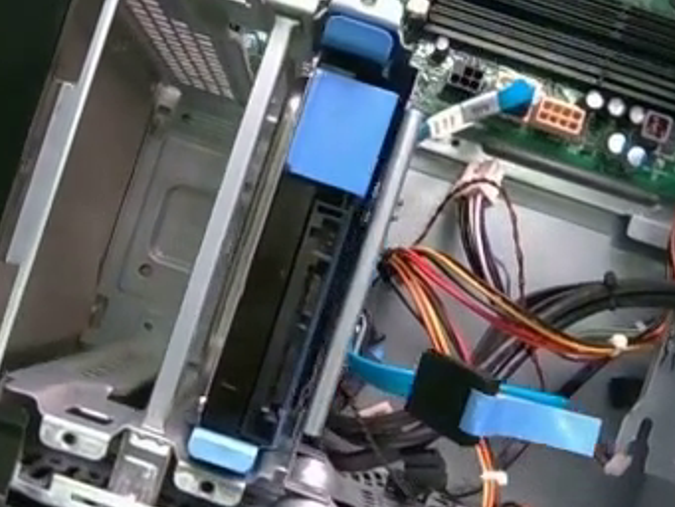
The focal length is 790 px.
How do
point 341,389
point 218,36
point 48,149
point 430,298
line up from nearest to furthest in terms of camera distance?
1. point 48,149
2. point 218,36
3. point 430,298
4. point 341,389

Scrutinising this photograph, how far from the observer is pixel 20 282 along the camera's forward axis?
18.2cm

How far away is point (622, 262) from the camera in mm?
355

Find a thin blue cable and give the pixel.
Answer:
(501, 410)

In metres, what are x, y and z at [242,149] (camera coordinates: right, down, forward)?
(-0.024, -0.026, 0.197)

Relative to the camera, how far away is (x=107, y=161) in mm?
301

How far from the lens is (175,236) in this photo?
35.1cm

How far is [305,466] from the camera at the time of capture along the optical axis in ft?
0.905

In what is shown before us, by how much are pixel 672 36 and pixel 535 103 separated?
65 mm

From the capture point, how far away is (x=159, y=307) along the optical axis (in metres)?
0.349

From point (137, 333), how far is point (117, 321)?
1.0cm

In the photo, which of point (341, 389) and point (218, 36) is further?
point (341, 389)

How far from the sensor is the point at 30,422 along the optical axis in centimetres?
18.4

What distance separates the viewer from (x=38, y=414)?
0.188m

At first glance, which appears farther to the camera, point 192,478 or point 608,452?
point 608,452

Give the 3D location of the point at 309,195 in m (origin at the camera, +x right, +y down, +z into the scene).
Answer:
(-0.007, -0.015, 0.198)

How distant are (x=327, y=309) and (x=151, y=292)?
0.549ft

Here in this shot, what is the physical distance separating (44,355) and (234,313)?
11.6cm
